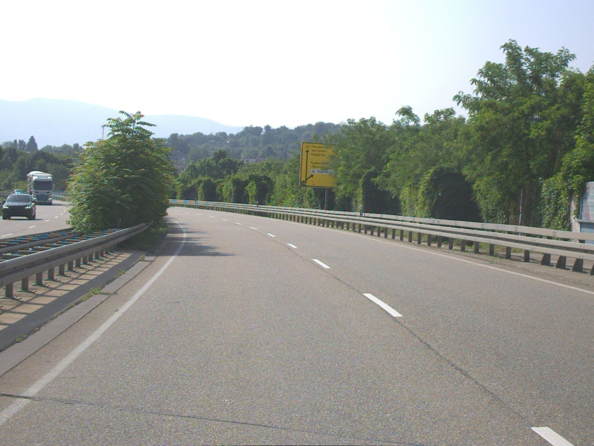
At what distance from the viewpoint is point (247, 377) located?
430 inches

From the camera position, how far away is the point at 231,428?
8509 millimetres

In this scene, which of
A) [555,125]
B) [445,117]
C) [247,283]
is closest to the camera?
[247,283]

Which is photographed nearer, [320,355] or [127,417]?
[127,417]

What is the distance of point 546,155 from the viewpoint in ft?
139

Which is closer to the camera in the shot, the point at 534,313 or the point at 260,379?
the point at 260,379

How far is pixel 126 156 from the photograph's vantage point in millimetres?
37360

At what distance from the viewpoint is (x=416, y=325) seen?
15.2 metres

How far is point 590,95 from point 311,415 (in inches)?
1372

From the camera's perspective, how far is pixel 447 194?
5696 cm

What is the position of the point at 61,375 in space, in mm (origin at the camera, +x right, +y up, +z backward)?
(-2033, -1311, -10979)

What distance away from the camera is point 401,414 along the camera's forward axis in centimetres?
904

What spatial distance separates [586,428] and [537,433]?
43 centimetres

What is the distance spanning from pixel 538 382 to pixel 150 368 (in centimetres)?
343

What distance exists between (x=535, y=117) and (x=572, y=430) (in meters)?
36.3

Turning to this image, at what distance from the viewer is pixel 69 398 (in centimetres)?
969

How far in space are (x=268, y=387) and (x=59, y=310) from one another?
22.3ft

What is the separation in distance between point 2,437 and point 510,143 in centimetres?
3688

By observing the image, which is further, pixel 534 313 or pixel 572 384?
pixel 534 313

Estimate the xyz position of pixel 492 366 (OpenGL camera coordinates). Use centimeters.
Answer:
(177, -129, -1156)

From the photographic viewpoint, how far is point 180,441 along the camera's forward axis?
317 inches

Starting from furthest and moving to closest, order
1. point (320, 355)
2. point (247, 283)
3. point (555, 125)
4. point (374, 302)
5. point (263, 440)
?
point (555, 125)
point (247, 283)
point (374, 302)
point (320, 355)
point (263, 440)

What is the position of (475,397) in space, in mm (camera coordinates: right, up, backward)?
(1376, -1343, -9855)
